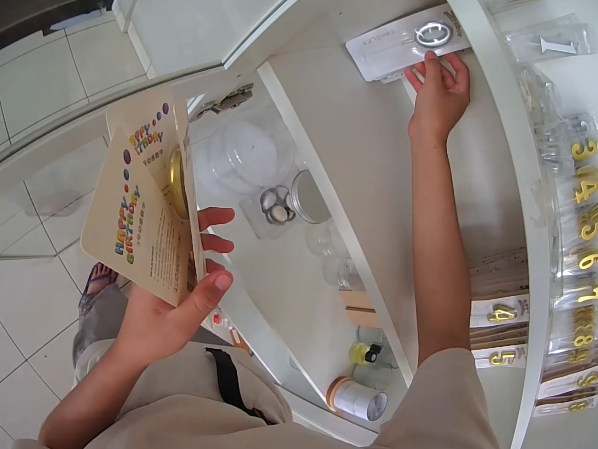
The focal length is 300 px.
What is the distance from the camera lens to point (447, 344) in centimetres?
28.0

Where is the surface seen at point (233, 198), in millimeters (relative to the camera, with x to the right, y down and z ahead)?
(-128, -51, 569)

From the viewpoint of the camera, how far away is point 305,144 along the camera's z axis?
10.74 inches

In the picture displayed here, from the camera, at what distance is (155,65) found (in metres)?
1.09

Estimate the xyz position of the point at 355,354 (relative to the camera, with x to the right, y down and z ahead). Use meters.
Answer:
(0.157, 0.357, 0.741)

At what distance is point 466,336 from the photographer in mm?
280

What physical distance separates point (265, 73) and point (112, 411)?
0.34 metres

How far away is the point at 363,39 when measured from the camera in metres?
0.30

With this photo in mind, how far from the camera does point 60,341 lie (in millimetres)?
792

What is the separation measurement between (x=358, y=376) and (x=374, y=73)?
75.6cm

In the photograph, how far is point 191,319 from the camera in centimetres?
17.1

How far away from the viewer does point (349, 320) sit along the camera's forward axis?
75.0 centimetres

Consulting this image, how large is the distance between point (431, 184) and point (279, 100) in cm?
17.4

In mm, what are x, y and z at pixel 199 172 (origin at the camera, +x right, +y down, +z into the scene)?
(-186, -99, 527)

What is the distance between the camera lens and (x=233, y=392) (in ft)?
0.92

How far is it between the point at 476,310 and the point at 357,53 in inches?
15.64
